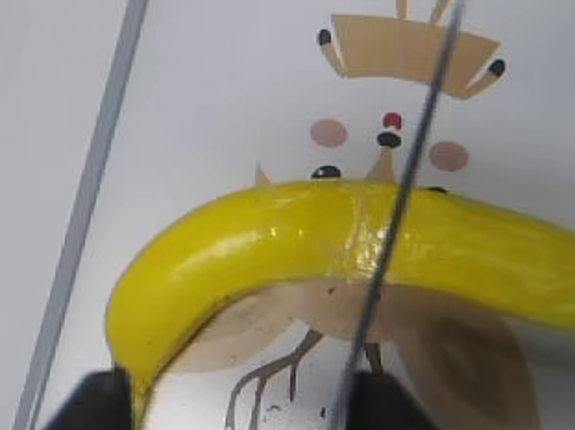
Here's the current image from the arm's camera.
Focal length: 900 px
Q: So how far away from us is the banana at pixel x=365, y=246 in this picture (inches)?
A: Looks like 11.6 in.
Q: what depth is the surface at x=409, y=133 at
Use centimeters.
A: Roughly 32.9 cm from the viewpoint.
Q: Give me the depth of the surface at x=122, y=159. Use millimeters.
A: Its depth is about 341 mm.
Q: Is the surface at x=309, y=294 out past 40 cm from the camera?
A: no
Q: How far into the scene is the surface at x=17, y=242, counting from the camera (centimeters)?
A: The depth is 34.5 cm.
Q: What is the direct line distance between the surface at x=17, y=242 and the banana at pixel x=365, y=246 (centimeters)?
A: About 13.9 cm apart.
